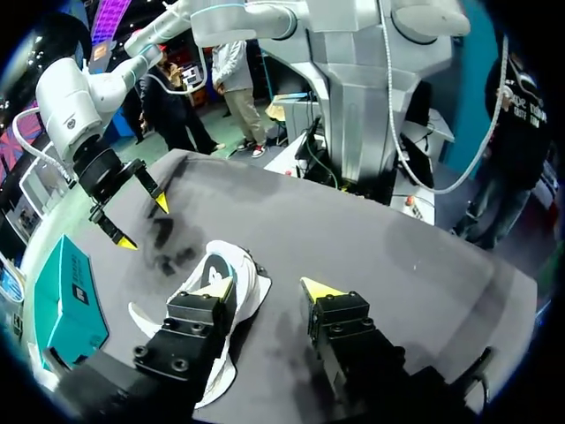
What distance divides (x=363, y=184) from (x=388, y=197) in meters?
0.13

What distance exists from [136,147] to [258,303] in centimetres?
536.7

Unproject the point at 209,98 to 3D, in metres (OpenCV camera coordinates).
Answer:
(-1.865, -3.170, 4.324)

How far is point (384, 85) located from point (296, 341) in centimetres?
68.5

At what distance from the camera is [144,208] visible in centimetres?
52.5

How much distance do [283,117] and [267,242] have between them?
1.79 m

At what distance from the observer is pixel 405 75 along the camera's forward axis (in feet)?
1.10

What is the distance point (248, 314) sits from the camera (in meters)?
0.26

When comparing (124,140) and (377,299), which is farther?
(124,140)

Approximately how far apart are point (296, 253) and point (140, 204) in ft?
1.87

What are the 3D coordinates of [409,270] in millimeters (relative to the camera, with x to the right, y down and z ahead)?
(240, 107, 263)

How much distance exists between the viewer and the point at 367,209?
1.227 feet

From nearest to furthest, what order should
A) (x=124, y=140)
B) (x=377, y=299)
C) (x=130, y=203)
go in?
(x=377, y=299) → (x=130, y=203) → (x=124, y=140)

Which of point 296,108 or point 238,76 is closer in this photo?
point 296,108

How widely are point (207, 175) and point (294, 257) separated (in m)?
0.40

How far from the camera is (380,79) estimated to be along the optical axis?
389 mm

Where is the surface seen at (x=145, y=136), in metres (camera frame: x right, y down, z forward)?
(-3.906, -2.239, 4.249)

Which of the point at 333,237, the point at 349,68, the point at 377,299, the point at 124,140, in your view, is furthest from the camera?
the point at 124,140

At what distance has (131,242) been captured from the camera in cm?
24.0

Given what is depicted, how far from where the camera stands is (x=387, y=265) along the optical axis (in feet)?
0.92

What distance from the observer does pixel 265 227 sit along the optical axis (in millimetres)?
391

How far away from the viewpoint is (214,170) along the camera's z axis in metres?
0.58

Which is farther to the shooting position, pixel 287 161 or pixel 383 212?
pixel 287 161
